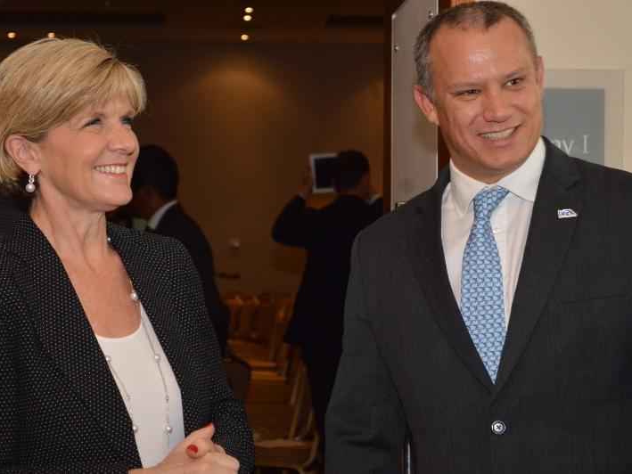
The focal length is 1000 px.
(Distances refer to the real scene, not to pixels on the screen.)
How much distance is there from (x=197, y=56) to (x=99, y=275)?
1098 cm

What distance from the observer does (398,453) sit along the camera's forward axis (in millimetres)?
2457

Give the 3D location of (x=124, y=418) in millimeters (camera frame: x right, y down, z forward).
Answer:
(-399, 377, 2078)

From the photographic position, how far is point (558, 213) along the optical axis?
2.15 m

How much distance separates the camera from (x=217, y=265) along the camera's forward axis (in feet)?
42.3

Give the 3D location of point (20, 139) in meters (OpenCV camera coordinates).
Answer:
(-0.65, -0.21, 2.20)

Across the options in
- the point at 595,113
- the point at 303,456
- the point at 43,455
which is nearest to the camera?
the point at 43,455

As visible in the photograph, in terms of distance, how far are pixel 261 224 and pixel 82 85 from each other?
1088 centimetres

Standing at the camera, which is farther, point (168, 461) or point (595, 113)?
point (595, 113)

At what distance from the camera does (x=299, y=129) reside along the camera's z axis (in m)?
13.0

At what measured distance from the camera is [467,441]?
214 cm

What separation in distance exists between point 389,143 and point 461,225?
1.47m

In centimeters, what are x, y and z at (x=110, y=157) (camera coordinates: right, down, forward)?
(-45, -18, 220)

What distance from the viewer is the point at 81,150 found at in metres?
2.17

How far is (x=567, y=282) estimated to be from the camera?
6.85 feet

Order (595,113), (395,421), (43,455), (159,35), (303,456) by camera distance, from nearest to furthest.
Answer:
(43,455) → (395,421) → (595,113) → (303,456) → (159,35)

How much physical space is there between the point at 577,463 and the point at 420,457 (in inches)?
14.4

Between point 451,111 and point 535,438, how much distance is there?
75cm

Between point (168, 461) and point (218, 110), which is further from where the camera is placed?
point (218, 110)

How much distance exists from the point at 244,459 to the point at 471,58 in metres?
1.04

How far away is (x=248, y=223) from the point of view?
13010 millimetres

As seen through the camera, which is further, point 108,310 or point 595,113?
point 595,113

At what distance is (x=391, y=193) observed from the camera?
3.74 metres
